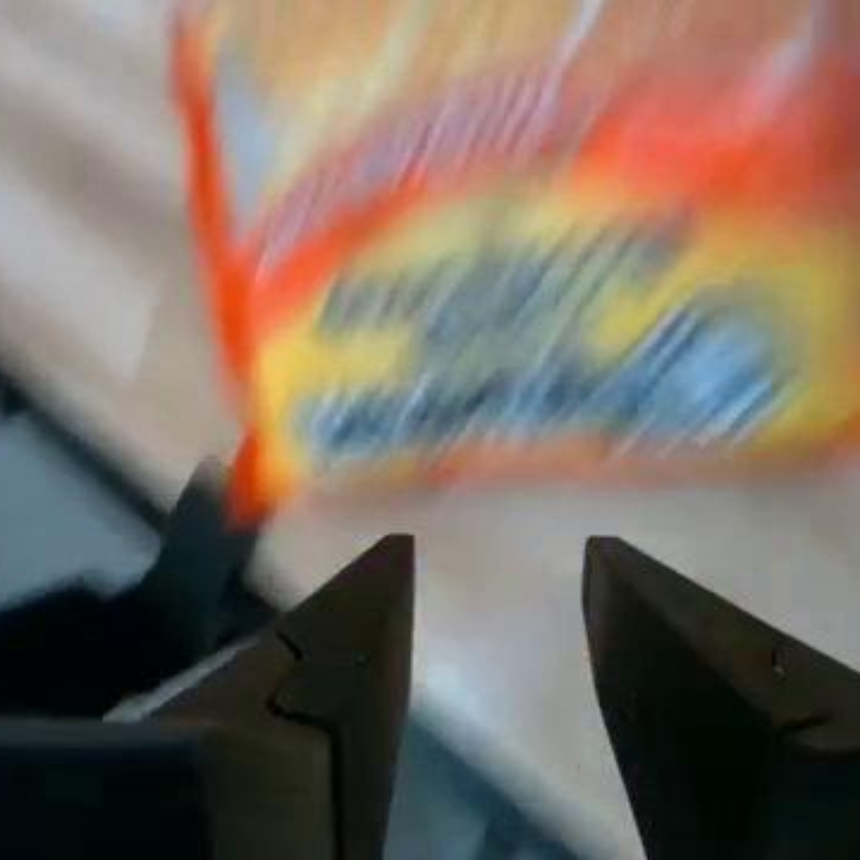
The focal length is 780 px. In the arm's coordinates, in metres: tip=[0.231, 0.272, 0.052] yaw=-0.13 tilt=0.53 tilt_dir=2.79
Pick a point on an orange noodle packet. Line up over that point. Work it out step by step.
Orange noodle packet: pixel (560, 263)
Spot straight below the gripper: (620, 462)
Gap right in the picture ~ -0.011 m
Gap up in the picture ~ 0.040 m
Picture right, in the arm's axes = (cos(yaw), sin(yaw)) = (cos(-0.13), sin(-0.13)) = (0.992, -0.130)
Picture up, in the arm's axes = (-sin(yaw), cos(yaw)) = (0.130, 0.992)
Move = gap right * picture right + gap up * picture up = -0.011 * (0.992, -0.130) + 0.040 * (0.130, 0.992) = (-0.006, 0.041) m
New position = tip + move = (0.231, 0.272) + (-0.006, 0.041) = (0.225, 0.313) m
Length of the move = sqrt((-0.006)**2 + 0.041**2) = 0.041 m
Lined up before the move (within 0.02 m)? 0.041 >= 0.02, so no
